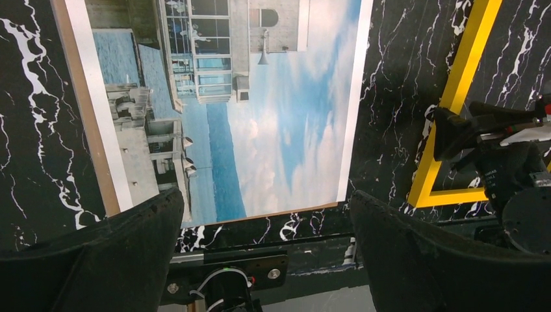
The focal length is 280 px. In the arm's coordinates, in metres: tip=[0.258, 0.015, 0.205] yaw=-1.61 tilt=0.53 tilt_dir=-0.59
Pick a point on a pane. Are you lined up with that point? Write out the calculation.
Pane: at (207, 79)
Where the gripper would land: (218, 107)
Gap right in the image ≈ -0.009 m
Gap up in the image ≈ 0.031 m
Image right, in the arm's axes = (cos(yaw), sin(yaw)) = (cos(-1.61), sin(-1.61)) = (-0.039, -0.999)
Image up, in the arm's axes = (-sin(yaw), cos(yaw)) = (0.999, -0.039)
Move = gap right · image right + gap up · image up = -0.009 · (-0.039, -0.999) + 0.031 · (0.999, -0.039) = (0.031, 0.008) m
Goal = tip + move = (0.258, 0.015) + (0.031, 0.008) = (0.289, 0.023) m
Distance to move = √(0.031² + 0.008²) = 0.032 m
Lined up (within 0.02 m)? 0.032 ≥ 0.02, so no
